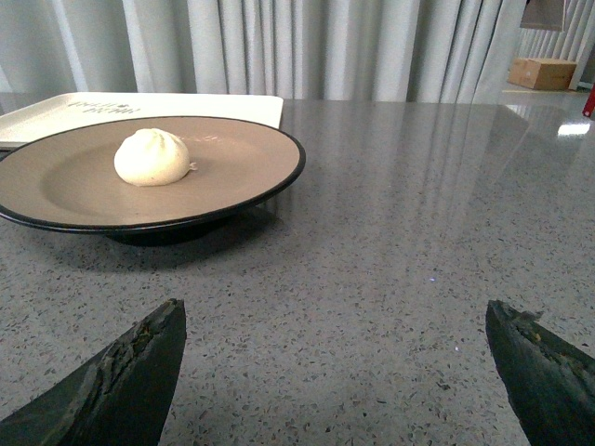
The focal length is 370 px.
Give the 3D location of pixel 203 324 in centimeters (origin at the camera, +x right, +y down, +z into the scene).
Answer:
(-5.0, 5.2, 19.6)

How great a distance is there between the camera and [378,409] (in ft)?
0.513

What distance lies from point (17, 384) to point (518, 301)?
0.262 metres

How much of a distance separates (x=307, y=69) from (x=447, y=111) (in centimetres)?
25.9

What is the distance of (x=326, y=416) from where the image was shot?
0.503 feet

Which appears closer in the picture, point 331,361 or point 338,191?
point 331,361

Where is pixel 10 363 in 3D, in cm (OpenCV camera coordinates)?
(-13.5, 6.4, 17.2)

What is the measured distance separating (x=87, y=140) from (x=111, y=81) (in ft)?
1.502

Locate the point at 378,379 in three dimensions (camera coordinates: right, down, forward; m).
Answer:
(0.037, 0.070, 0.169)

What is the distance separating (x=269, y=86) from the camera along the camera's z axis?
0.691 metres

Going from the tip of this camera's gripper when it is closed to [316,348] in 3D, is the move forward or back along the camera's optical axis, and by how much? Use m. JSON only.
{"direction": "forward", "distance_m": 0.083}

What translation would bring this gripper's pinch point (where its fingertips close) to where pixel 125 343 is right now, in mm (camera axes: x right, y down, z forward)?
(-44, 2, -23)

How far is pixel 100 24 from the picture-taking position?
646 mm

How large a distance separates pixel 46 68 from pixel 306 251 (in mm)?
743

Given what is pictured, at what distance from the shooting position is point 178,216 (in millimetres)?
197

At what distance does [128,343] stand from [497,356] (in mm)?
89

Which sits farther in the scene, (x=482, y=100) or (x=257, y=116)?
(x=482, y=100)

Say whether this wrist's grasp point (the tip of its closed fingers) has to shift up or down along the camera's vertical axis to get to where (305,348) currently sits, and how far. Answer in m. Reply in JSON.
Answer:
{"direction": "down", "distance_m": 0.038}

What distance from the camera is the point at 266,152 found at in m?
0.315

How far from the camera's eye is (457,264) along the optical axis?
24.7 centimetres

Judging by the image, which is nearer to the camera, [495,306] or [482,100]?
[495,306]

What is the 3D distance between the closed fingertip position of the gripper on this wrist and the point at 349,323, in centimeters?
10.4

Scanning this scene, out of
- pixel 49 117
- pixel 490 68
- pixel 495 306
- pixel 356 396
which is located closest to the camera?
pixel 495 306

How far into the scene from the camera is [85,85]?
674 mm

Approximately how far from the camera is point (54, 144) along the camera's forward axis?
298mm

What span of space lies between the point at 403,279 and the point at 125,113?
1.692 feet

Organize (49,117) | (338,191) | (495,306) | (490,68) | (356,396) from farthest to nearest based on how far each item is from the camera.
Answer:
(490,68) → (49,117) → (338,191) → (356,396) → (495,306)
